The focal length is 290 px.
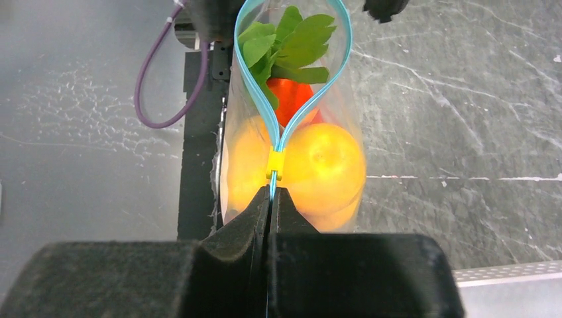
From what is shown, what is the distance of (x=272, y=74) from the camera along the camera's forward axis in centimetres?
17.2

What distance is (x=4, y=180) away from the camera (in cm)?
42.6

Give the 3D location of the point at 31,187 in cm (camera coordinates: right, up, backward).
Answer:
(-37.8, -4.4, -42.2)

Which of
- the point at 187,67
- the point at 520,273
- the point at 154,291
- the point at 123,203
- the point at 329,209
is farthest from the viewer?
the point at 187,67

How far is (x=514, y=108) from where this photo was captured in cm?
41.4

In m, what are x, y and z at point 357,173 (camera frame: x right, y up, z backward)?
(0.055, -0.012, -0.222)

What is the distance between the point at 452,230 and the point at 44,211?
58.2 cm

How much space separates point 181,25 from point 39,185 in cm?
32.2

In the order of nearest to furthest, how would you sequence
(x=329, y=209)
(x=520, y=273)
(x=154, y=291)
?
(x=154, y=291), (x=329, y=209), (x=520, y=273)

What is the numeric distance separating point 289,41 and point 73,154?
0.421 metres

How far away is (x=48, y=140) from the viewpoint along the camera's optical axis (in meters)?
0.433

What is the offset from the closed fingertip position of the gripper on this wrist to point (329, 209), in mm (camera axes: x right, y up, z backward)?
(39, -20, -67)

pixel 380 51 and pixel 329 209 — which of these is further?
pixel 380 51

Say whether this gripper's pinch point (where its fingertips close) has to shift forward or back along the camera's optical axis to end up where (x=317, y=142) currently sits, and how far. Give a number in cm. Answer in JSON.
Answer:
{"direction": "forward", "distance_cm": 6.6}

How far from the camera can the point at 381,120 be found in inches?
16.49

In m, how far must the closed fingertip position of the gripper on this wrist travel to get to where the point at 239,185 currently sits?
0.078

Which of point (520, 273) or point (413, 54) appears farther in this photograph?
point (413, 54)

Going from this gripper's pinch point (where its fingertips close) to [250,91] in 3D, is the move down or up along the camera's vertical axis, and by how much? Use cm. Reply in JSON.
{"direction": "up", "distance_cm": 5.4}

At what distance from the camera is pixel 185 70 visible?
439mm

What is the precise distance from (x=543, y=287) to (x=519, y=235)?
0.220ft

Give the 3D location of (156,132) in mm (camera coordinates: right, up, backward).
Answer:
(-193, 37, -427)

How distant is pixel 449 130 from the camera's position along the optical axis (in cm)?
41.2

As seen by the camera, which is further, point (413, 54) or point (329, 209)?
point (413, 54)

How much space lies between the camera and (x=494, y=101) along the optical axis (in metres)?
0.416

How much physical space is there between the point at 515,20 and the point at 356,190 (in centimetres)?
43.4

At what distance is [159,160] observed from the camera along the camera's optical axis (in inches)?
16.53

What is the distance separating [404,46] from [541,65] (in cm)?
20.2
